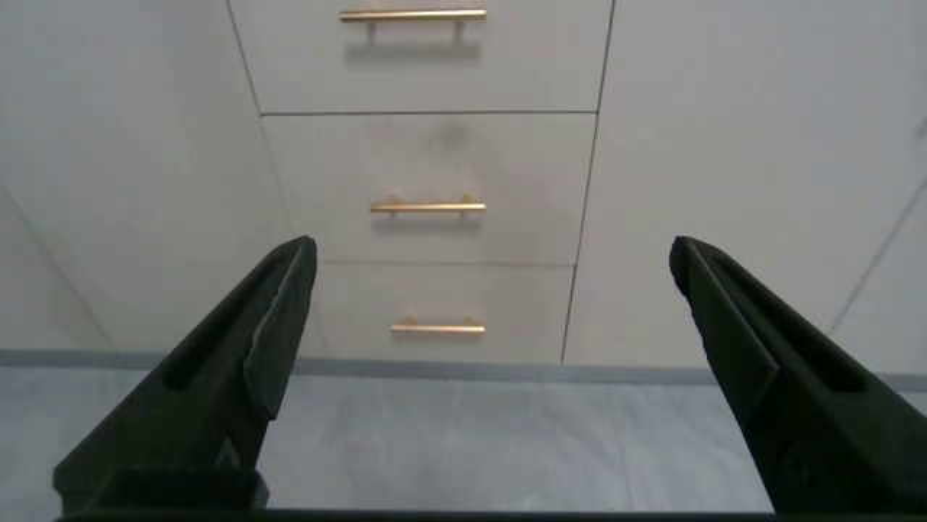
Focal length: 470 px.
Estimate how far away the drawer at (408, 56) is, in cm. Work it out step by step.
Physical size ≈ 42.5 cm
Opposite edges: (245, 56), (603, 56)
Size in the image = 603 - 245 = 358 px
Distance = focal length * physical size / size in the image = 470 * 42.5 / 358 = 55.8 cm
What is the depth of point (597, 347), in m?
0.885
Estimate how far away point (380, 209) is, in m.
0.678
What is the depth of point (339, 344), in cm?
91.3
